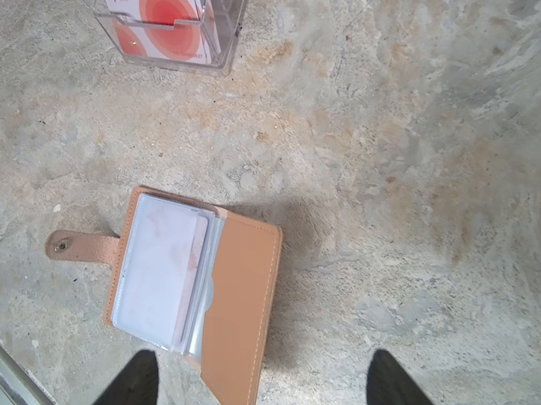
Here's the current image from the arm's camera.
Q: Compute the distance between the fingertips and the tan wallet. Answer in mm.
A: 122 mm.
